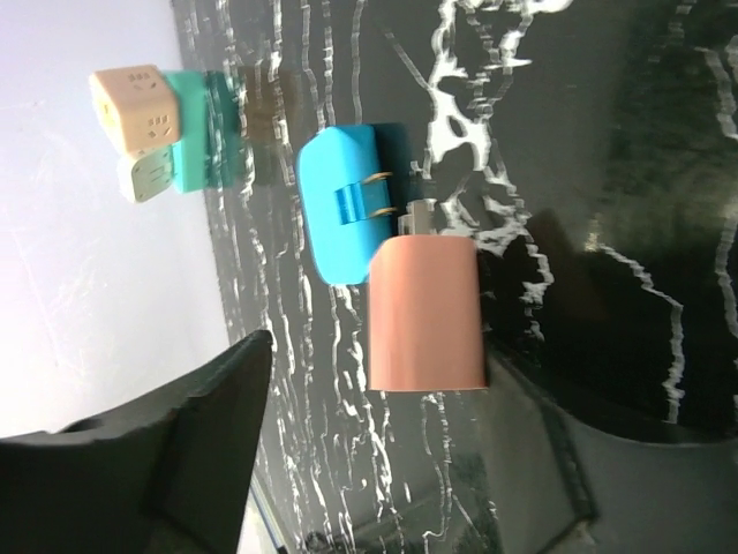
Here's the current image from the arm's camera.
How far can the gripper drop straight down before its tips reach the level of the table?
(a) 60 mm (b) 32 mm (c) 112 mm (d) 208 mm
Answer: (b) 32 mm
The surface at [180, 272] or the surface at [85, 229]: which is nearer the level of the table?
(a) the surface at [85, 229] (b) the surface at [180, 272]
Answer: (b) the surface at [180, 272]
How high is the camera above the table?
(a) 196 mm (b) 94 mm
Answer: (b) 94 mm
